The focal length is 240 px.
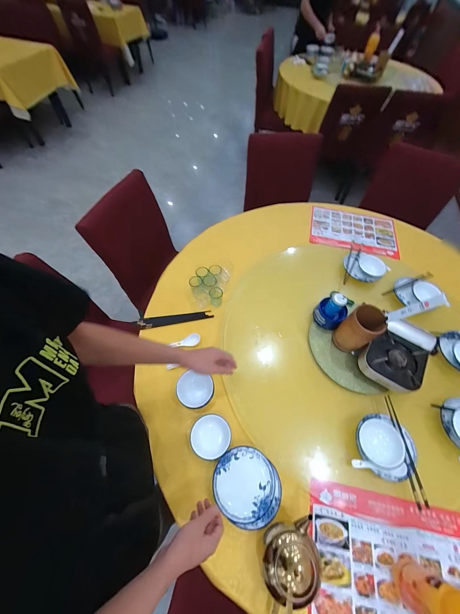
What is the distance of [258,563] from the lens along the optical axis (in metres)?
0.566

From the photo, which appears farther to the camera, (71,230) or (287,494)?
(71,230)

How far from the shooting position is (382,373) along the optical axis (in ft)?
2.392

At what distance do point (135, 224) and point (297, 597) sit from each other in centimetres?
129.5

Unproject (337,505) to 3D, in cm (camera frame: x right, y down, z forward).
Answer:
(28.5, 52.4, 62.9)

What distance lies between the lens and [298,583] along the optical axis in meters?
0.491

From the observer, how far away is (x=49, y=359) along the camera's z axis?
258 millimetres

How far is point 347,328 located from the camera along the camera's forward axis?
0.775 m

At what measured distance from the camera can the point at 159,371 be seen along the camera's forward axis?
785 millimetres

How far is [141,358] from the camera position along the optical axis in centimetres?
53.7

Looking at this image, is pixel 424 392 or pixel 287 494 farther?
pixel 424 392

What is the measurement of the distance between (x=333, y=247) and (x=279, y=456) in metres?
0.894

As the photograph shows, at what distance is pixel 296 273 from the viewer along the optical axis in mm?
1022

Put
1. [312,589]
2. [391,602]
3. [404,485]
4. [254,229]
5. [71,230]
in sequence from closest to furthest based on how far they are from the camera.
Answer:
[312,589]
[391,602]
[404,485]
[254,229]
[71,230]

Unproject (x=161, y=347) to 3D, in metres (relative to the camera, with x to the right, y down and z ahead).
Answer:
(-0.159, 0.093, 0.556)

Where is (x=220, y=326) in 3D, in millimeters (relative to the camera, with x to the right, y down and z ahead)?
(-34, 72, 897)

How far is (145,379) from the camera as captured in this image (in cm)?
76.7

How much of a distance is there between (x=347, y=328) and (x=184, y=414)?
0.589 meters

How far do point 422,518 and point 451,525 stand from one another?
0.072 metres

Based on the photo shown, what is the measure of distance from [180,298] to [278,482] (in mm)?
697

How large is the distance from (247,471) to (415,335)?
670 millimetres

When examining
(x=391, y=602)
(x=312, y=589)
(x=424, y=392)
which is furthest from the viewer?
(x=424, y=392)

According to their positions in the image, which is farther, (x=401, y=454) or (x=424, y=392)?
(x=424, y=392)
